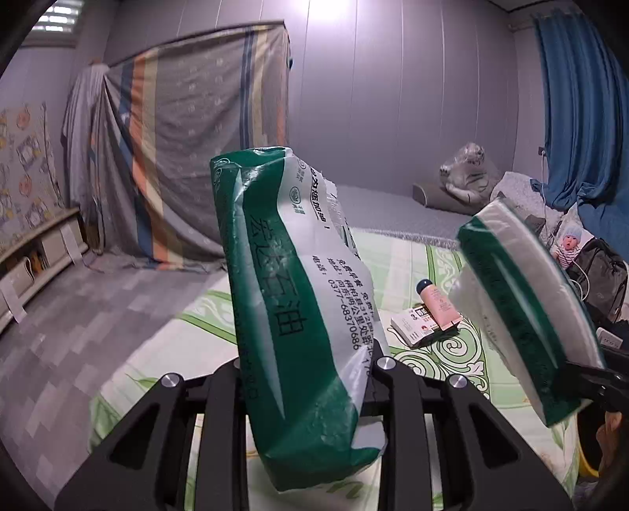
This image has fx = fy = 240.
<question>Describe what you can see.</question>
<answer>A black gripper is holding a green and white plastic package over a table with a green-patterned white cloth, in a room with grey walls, a striped cloth hanging up and a blue curtain.</answer>
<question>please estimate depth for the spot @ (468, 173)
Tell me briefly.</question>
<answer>Roughly 5.3 feet.</answer>
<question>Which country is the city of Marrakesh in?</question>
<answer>Morocco</answer>
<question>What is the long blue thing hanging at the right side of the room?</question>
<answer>It's a curtain.</answer>
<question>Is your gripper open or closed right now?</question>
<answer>It's partly closed, with its jaws around a green and white package.</answer>
